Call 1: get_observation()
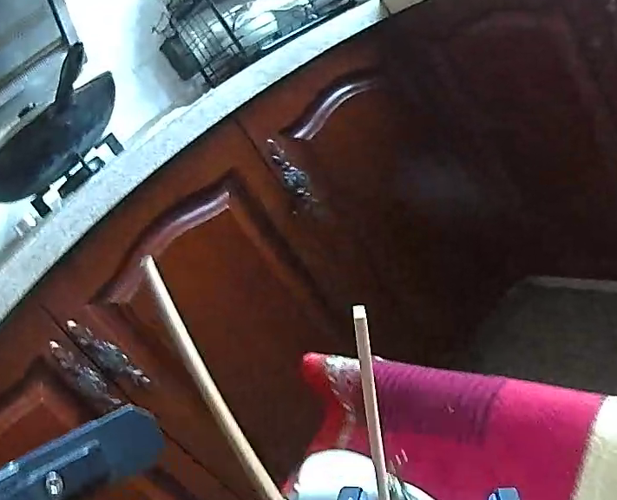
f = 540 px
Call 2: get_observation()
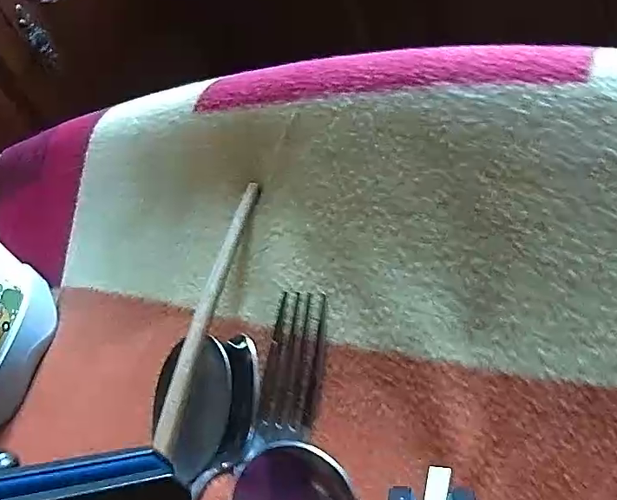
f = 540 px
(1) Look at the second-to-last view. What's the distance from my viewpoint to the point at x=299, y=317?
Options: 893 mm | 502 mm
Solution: 893 mm
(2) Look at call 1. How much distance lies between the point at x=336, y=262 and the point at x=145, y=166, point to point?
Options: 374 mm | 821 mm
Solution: 374 mm
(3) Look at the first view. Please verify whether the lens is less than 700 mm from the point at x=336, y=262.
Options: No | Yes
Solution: No
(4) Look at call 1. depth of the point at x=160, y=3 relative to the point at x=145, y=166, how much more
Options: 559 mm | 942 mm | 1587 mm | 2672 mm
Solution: 559 mm
